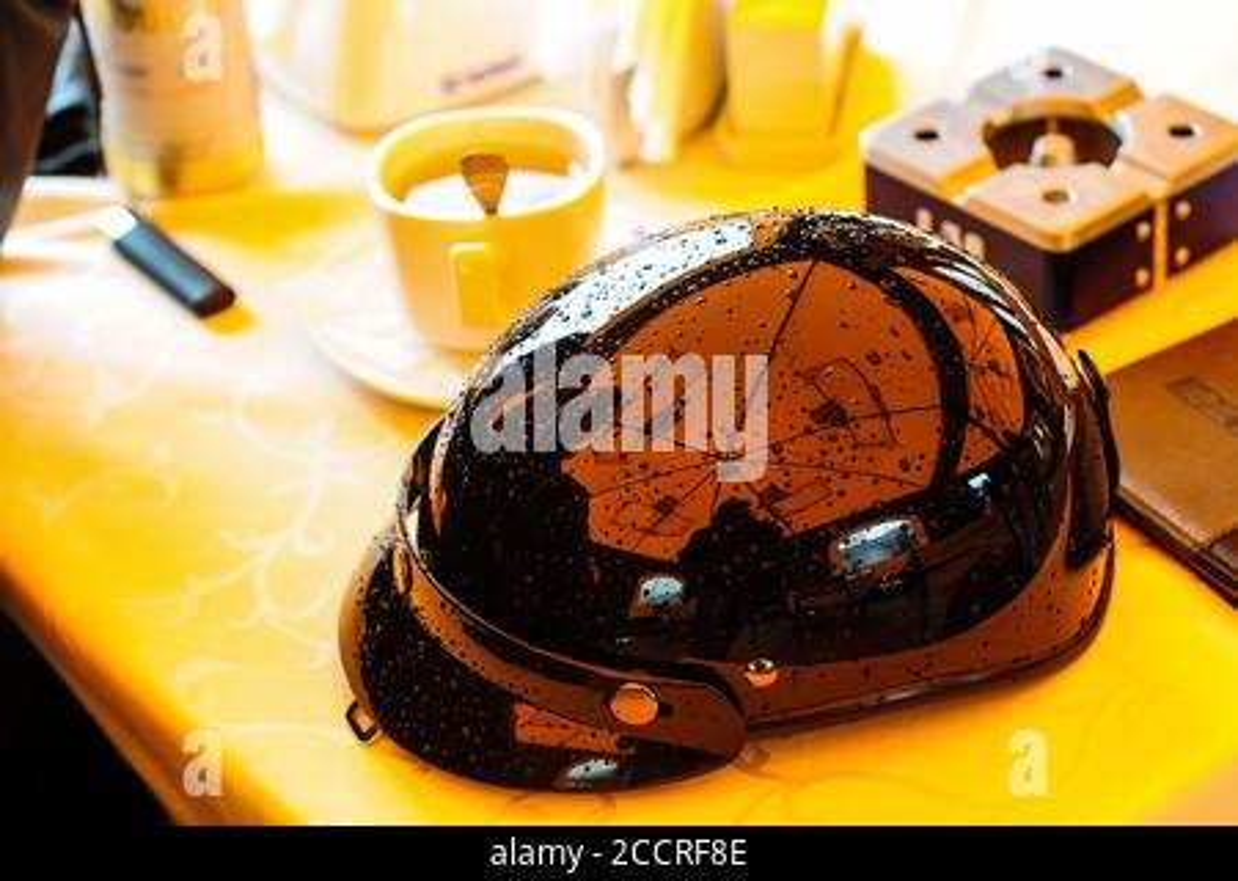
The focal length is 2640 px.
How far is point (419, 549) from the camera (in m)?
0.920
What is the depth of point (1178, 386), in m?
1.032
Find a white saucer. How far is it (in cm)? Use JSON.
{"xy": [386, 345], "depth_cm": 109.9}
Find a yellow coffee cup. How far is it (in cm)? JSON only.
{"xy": [480, 243], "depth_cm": 105.0}
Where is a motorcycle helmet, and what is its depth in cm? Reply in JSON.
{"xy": [738, 516], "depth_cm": 86.5}
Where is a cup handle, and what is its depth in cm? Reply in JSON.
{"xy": [477, 284], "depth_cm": 105.5}
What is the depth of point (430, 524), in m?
0.914
